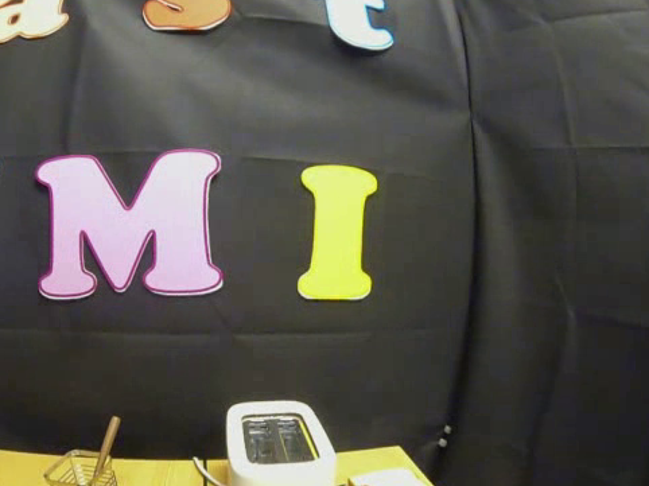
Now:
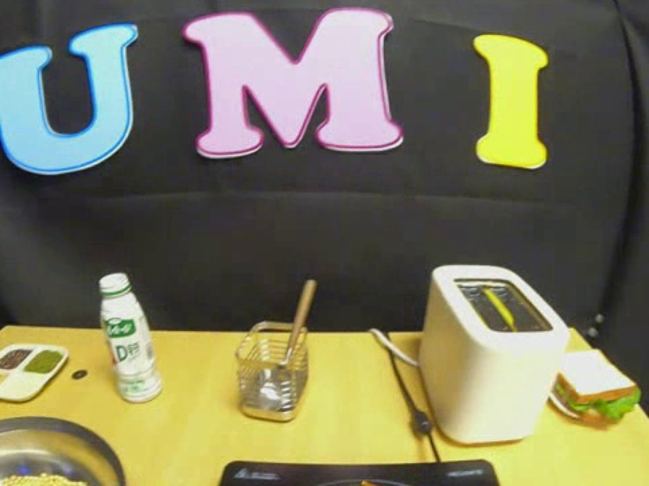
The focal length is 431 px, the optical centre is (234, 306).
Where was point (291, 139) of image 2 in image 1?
[121, 284]
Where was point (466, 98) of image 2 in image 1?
[290, 235]
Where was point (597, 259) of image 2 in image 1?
[435, 373]
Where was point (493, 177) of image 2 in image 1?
[313, 311]
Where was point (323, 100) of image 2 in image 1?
[151, 246]
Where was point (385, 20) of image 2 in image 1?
[214, 161]
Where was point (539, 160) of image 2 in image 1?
[362, 291]
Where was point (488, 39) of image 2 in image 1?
[316, 171]
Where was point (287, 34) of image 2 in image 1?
[123, 179]
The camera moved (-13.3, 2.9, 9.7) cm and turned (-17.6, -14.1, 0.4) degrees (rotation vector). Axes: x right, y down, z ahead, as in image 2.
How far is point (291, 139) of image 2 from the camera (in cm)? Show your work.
Same point in image 1: (121, 284)
Lens distortion: too large to triangulate
Depth ≈ 73.4 cm
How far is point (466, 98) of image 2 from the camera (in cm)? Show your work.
Same point in image 1: (290, 235)
Lens distortion: too large to triangulate
Depth ≈ 65.3 cm
